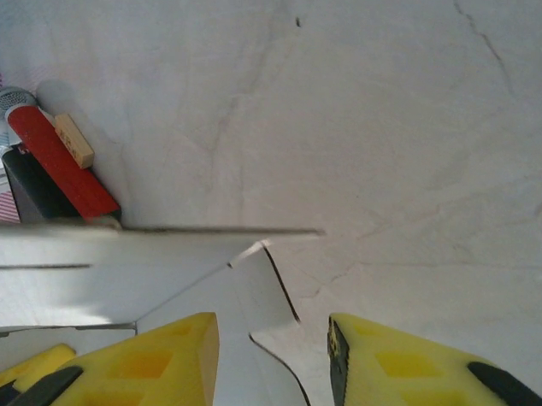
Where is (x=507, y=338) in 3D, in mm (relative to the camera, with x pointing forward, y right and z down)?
(154, 109, 62)

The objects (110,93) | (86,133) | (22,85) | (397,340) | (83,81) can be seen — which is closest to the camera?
(397,340)

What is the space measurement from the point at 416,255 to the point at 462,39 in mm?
97

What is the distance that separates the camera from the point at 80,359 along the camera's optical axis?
0.219 feet

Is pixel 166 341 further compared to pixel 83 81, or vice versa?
pixel 83 81

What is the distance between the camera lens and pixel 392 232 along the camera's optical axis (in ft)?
0.560

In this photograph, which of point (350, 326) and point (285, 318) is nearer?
point (350, 326)

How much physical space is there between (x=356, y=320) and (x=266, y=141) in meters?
0.137

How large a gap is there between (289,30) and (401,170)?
0.086 metres

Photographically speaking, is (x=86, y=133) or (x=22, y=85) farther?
(x=22, y=85)

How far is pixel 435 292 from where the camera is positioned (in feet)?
0.553

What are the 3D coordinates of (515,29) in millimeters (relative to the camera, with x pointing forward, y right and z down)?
(110, 80, -57)

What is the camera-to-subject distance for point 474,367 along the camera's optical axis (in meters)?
0.063

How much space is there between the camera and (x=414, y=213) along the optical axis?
159 millimetres

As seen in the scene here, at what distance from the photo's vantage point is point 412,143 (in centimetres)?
14.6

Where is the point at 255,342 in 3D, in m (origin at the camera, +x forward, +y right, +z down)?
(0.314, -0.015, 0.131)

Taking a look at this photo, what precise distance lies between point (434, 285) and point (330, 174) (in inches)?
3.02

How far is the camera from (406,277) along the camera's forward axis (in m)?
0.176

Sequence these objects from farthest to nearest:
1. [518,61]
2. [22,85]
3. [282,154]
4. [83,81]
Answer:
[22,85] → [83,81] → [282,154] → [518,61]

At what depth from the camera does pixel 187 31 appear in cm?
20.7

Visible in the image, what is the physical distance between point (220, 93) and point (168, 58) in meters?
0.052

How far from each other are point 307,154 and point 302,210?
37 mm

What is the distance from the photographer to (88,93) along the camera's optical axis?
33.4cm
